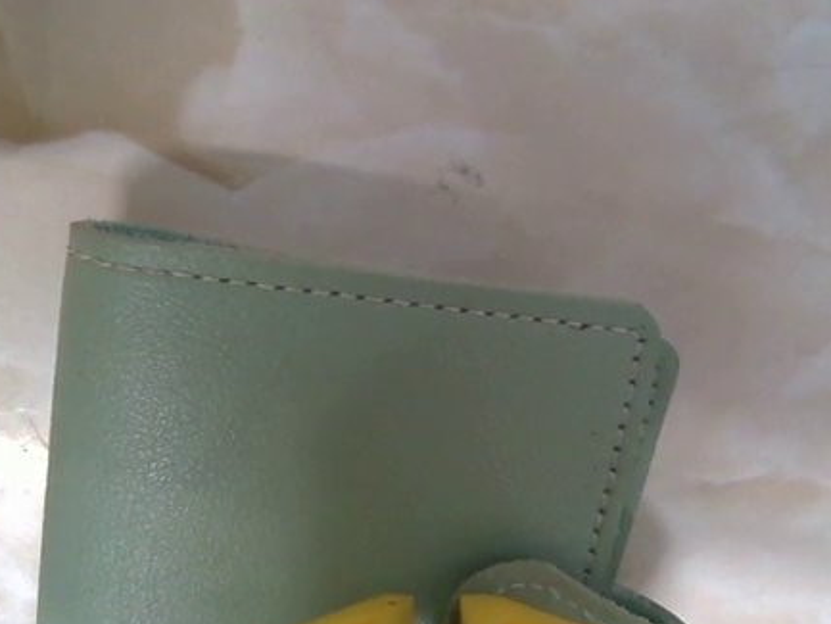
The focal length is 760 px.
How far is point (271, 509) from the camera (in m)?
0.091
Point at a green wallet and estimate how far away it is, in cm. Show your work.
Position in the image: (290, 442)
Edge pixels: (48, 491), (631, 523)
Span in pixels = √((631 - 48)² + (523 - 491)²) = 584 px
Real span ≈ 7.4 cm
Depth = focal length × real span / span in pixels = 760 × 7.4 / 584 = 9.6 cm
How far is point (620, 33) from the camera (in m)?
0.096
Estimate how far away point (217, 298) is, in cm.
8.4
